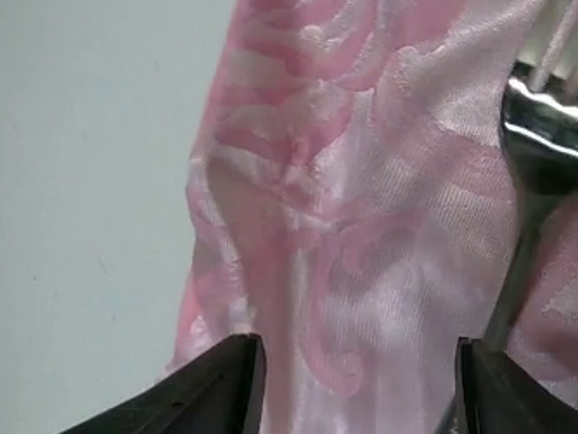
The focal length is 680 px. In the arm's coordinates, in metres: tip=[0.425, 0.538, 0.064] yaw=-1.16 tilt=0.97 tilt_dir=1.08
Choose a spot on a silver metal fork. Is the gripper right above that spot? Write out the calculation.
Silver metal fork: at (563, 114)
Spot straight below the gripper: (444, 324)
Gap right in the image ≈ 0.034 m
Gap up in the image ≈ 0.051 m
Image right, in the arm's axes = (cos(yaw), sin(yaw)) = (cos(-1.16), sin(-1.16)) = (0.399, -0.917)
Image up, in the arm's axes = (-sin(yaw), cos(yaw)) = (0.917, 0.399)
Move = gap right * image right + gap up * image up = 0.034 * (0.399, -0.917) + 0.051 * (0.917, 0.399) = (0.060, -0.011) m
Target = tip + move = (0.425, 0.538) + (0.060, -0.011) = (0.485, 0.527) m
Length of the move = sqrt(0.060^2 + (-0.011)^2) = 0.061 m
Lined up (within 0.02 m)? 0.061 >= 0.02, so no
